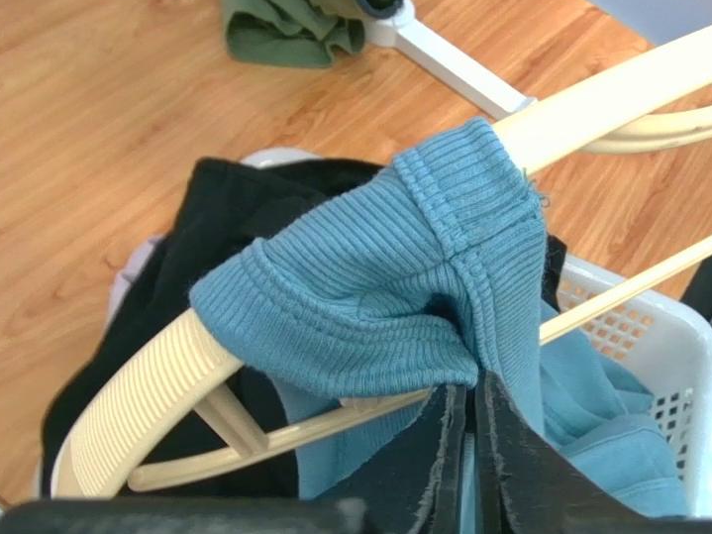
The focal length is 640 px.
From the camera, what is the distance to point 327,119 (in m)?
0.61

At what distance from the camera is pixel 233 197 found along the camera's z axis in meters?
0.38

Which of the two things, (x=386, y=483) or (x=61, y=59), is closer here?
(x=386, y=483)

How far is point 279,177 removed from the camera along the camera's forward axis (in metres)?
0.40

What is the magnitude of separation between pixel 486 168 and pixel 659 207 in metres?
0.55

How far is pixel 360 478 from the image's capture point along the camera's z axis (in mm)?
85

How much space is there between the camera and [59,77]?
59.9 centimetres

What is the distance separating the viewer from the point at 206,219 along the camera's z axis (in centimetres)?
36.6

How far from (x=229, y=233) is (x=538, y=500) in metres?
0.30

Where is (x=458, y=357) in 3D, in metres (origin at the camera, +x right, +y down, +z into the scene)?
(0.021, 0.019, 0.130)

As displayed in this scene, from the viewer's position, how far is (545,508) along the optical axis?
2.70 inches

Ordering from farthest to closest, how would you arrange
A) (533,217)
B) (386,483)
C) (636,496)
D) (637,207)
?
(637,207) → (636,496) → (533,217) → (386,483)

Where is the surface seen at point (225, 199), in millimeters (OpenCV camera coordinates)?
(-69, -36, 374)

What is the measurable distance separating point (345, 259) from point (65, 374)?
1.307 ft

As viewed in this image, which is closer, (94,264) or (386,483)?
(386,483)

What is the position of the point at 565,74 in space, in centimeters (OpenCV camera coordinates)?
(22.6, -20.7, 67.5)

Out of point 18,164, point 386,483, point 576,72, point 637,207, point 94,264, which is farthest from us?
point 576,72

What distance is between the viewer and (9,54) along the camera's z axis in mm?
607

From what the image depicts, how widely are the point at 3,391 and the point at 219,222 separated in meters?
0.21

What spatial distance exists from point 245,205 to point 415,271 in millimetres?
259

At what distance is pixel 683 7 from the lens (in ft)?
2.31

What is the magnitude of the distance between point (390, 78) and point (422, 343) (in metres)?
0.55

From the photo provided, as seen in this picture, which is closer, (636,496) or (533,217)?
(533,217)
